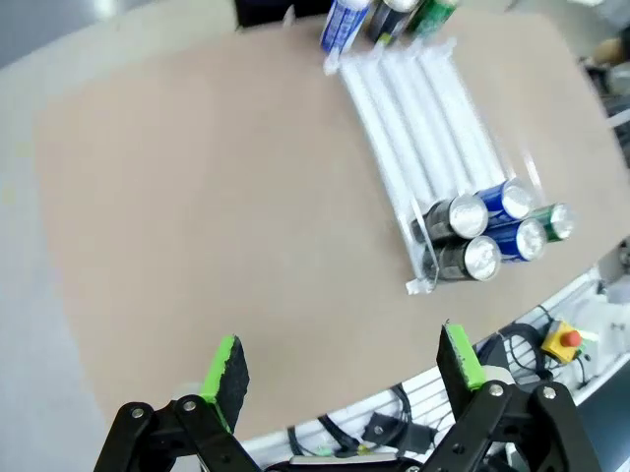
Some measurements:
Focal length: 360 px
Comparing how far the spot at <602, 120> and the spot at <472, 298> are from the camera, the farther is the spot at <602, 120>.
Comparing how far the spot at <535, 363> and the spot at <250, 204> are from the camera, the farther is the spot at <535, 363>.
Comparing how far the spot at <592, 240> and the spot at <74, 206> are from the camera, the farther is the spot at <592, 240>.
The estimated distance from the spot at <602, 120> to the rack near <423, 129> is 0.58 meters.
